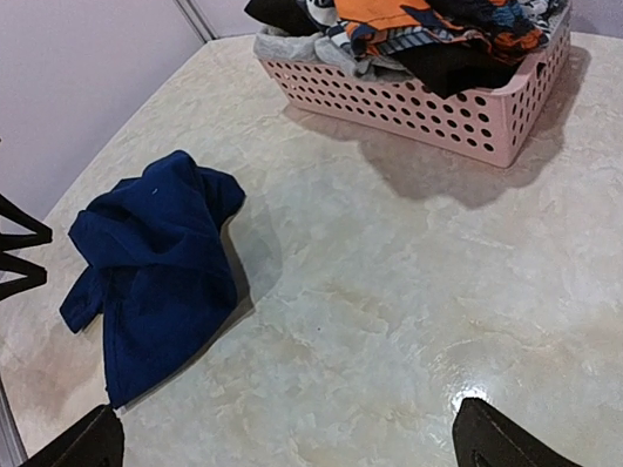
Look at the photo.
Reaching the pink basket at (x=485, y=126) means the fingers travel 143 mm right, 44 mm up and 198 mm forward.
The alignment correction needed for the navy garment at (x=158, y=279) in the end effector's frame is 106 mm left and 90 mm down.
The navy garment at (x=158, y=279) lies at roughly 323 mm from the camera.
